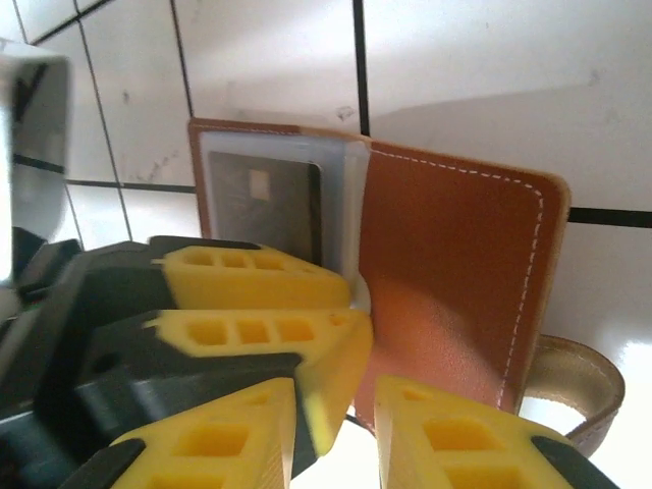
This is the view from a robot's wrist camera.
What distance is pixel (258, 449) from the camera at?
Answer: ~6.1 centimeters
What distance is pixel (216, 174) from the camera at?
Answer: ~18.4 centimeters
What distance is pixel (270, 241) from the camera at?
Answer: ~16.8 centimeters
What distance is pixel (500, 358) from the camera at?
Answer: ~11.0 centimeters
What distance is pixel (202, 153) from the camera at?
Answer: ~18.9 centimeters
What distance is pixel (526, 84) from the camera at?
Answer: ~10.0 centimeters
